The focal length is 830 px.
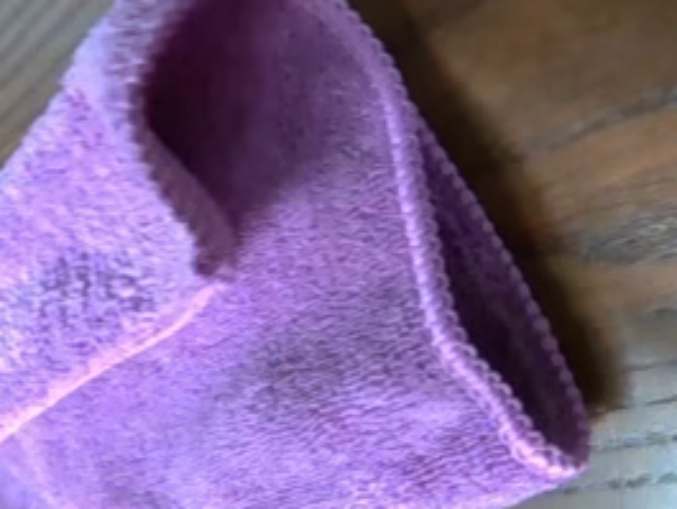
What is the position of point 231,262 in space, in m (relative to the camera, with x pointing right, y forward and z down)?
(-0.021, 0.163, 0.001)

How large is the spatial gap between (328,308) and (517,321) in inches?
1.38

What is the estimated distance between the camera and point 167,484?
19.6 cm

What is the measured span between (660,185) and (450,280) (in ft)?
0.12

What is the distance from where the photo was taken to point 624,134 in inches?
4.69

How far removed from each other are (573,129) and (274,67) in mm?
52

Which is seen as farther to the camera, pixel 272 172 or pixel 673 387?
pixel 272 172

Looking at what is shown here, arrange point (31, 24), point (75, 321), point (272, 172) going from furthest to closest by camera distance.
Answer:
point (31, 24)
point (75, 321)
point (272, 172)

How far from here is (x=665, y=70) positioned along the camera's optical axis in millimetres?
113

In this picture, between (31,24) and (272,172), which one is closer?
(272,172)

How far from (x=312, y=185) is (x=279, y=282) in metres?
0.02

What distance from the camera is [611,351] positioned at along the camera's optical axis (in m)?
0.13

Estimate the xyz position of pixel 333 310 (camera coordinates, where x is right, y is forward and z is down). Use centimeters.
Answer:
(-0.1, 15.0, 1.0)

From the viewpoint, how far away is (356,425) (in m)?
0.15

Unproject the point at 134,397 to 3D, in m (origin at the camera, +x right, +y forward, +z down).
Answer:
(-0.048, 0.198, 0.033)

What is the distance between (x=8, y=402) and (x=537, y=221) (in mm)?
161

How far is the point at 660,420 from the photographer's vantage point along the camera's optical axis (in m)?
0.13

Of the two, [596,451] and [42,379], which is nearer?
[596,451]

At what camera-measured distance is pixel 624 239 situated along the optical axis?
0.12 m

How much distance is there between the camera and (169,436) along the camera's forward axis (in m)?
0.19

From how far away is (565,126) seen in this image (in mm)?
125

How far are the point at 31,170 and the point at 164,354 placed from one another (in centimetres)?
5.0

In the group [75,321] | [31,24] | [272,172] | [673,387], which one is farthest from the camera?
[31,24]
